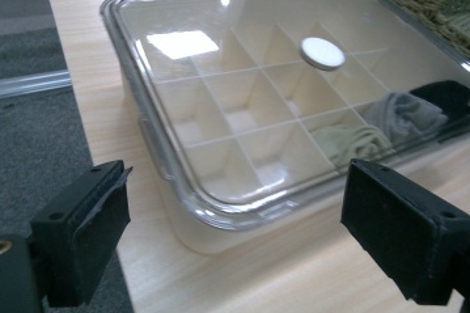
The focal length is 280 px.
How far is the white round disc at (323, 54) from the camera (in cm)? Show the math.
Physical size: about 3.6 cm
Edges: (300, 43), (342, 64)
Size in pixels = sqrt((342 - 300)^2 + (64 - 43)^2) = 47 px
Distance from the camera = focal length * physical size / size in pixels = 280 * 3.6 / 47 = 21.4 cm
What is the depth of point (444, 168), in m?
0.291
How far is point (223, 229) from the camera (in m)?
0.133
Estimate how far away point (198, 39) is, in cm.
27.6
